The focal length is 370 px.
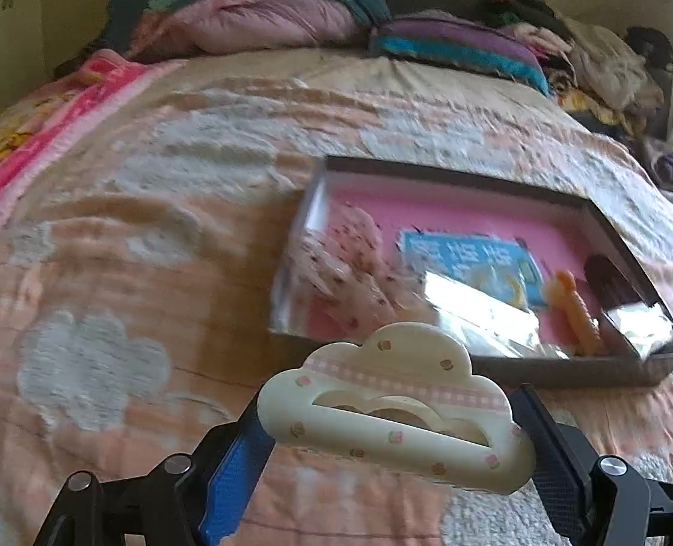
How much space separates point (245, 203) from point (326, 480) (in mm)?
257

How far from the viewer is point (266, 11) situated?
0.987m

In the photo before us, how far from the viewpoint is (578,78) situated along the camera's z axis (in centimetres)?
125.3

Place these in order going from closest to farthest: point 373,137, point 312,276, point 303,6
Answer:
point 312,276 < point 373,137 < point 303,6

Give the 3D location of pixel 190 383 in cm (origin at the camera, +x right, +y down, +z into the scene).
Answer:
(-8.8, 6.3, 20.2)

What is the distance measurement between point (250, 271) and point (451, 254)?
162mm

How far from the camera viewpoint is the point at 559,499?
0.202 feet

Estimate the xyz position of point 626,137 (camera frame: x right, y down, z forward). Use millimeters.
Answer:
(1320, -678, 1256)

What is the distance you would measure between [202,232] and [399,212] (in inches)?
7.03

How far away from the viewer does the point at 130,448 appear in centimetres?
16.6

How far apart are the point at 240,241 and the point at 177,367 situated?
4.72 inches

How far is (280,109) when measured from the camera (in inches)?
20.67

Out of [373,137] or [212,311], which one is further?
[373,137]

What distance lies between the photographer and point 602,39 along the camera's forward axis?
120.1cm

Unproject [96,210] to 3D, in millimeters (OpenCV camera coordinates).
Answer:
(-253, -68, 324)

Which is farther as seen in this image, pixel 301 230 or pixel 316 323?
pixel 301 230

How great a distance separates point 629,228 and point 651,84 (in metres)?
1.615

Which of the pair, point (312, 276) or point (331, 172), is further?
point (331, 172)

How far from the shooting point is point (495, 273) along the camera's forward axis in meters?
0.264

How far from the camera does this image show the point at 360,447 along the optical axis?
82mm

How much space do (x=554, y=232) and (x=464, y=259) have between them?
138 mm

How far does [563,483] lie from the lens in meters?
0.061

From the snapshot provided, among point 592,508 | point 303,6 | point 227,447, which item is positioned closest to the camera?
point 592,508
